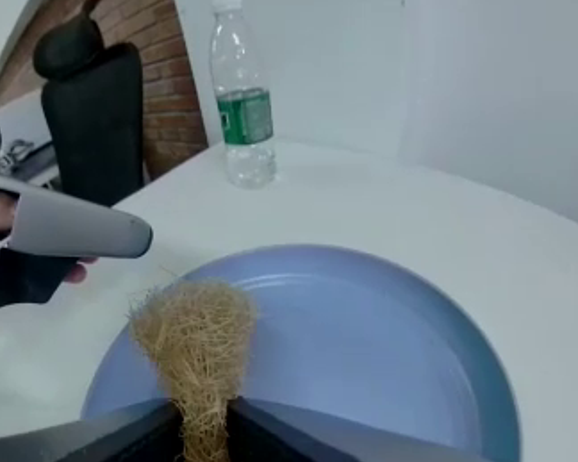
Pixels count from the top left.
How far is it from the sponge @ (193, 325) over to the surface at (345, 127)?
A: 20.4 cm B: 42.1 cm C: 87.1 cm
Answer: B
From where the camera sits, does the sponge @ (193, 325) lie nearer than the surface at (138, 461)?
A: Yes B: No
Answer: B
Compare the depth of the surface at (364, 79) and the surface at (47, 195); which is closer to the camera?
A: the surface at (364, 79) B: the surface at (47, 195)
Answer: B
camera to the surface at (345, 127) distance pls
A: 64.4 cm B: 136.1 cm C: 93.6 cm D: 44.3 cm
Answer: D
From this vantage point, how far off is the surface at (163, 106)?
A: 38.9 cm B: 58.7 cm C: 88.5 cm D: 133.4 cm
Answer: C
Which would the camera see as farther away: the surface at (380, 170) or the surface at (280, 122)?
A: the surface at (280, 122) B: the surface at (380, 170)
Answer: A
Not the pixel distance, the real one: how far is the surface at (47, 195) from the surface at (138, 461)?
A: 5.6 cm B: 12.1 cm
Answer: B
